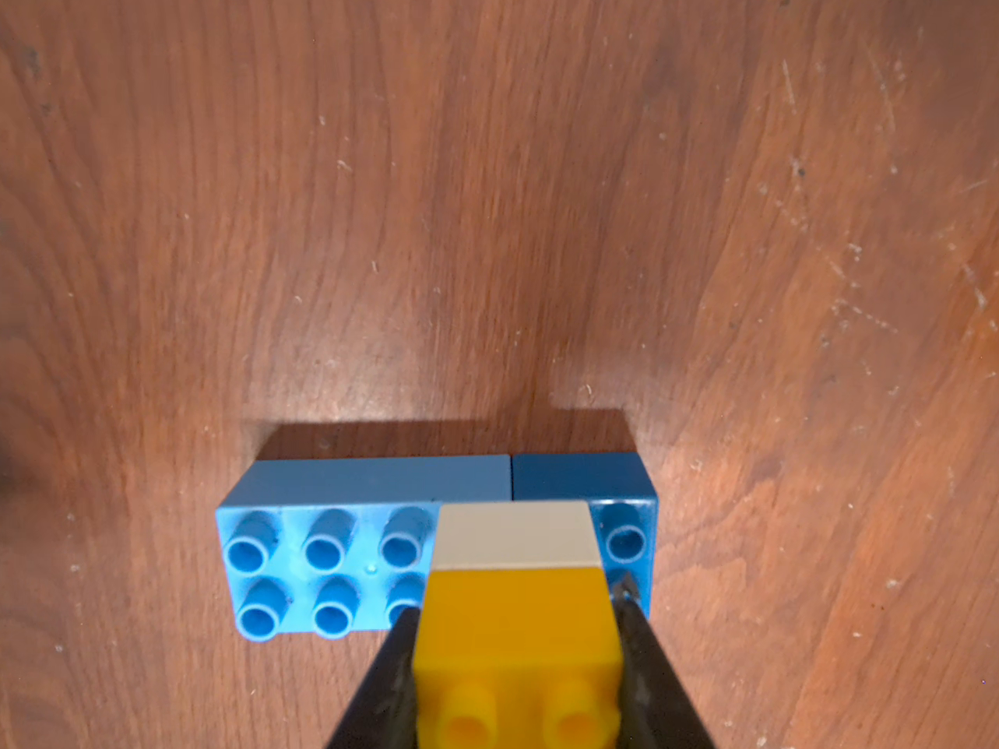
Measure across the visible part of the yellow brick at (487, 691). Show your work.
True size ~ 2.8 cm
Edges: (417, 691), (617, 691)
Apparent size = 617 - 417 = 200 px
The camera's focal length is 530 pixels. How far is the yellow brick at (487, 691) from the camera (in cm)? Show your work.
Depth = focal length * true size / apparent size = 530 * 2.8 / 200 = 7.4 cm
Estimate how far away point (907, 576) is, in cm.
14.0
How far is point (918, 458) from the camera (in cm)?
13.0
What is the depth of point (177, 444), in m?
0.115
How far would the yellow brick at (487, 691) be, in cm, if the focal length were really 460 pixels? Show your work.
Depth = focal length * true size / apparent size = 460 * 2.8 / 200 = 6.4 cm
